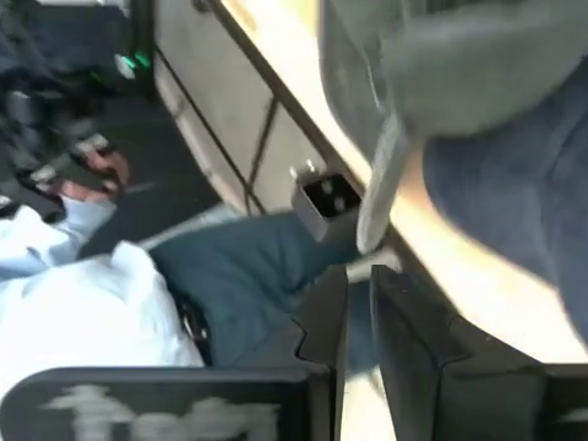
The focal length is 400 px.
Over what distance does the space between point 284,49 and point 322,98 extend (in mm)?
64

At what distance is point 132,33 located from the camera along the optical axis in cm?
64.1

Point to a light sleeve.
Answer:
(30, 245)

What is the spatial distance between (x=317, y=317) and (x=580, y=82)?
17.8cm

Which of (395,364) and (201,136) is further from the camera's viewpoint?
(201,136)

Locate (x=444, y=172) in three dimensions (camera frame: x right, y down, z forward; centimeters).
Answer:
(9.5, -3.0, 24.4)

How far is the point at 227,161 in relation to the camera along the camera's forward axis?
2.55 m

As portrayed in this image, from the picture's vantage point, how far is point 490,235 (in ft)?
0.75

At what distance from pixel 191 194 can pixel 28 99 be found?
2.14 meters

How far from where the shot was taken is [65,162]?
571mm

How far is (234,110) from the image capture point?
2.25 m

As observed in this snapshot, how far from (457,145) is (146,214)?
249.6 centimetres

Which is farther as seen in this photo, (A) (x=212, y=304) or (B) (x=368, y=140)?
(A) (x=212, y=304)

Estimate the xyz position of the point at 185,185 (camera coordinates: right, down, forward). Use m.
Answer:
(-0.702, -0.228, 2.685)

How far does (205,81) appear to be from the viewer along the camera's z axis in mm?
2452

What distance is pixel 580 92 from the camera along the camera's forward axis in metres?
0.17

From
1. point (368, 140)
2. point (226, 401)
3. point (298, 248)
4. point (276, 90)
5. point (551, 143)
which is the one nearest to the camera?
point (226, 401)

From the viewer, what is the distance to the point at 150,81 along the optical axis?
2.229ft
